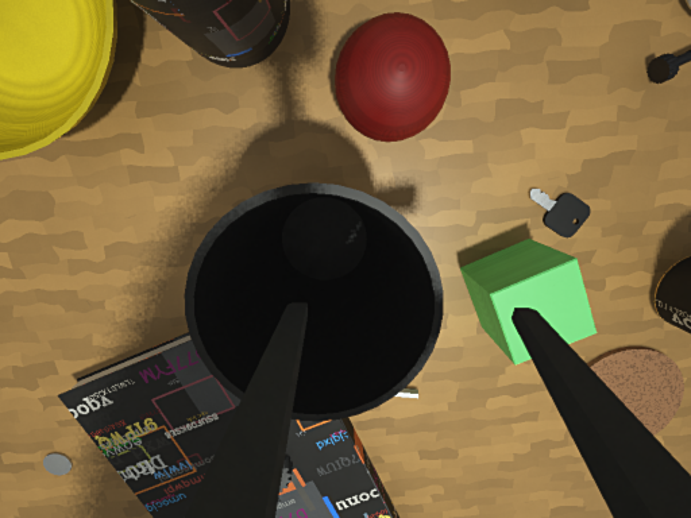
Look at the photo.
> Along the viewing direction, how far away is the bolt?
About 0.190 metres
> How far ahead of the fingertips is the coaster at <643, 383>, measured along the gripper's pointing direction?
About 0.089 metres
> I'm aiming for the key at <562, 212>: left or right from here?
Right
> Which way, and how far, should the hand shift sideways to be centered on the bolt?
Right 0.152 metres
> distance left right from fingers to the coaster at <643, 383>?
Right 0.197 metres
> Is the cup within a radius of 0.2 metres around the gripper fingertips? Yes or no?
Yes
